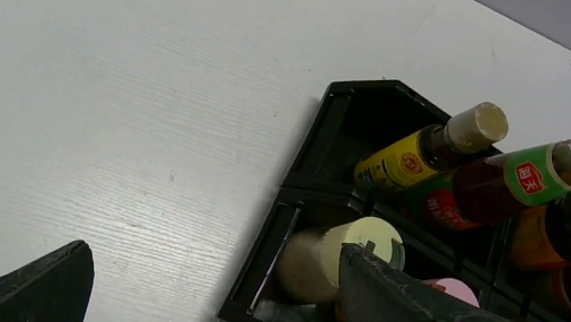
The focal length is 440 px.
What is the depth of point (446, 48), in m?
0.514
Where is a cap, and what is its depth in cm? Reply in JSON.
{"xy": [480, 127], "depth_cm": 28.7}
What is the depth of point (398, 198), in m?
0.414
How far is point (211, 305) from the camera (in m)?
0.361
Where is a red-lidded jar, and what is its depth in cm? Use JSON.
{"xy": [558, 234], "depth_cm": 34.9}
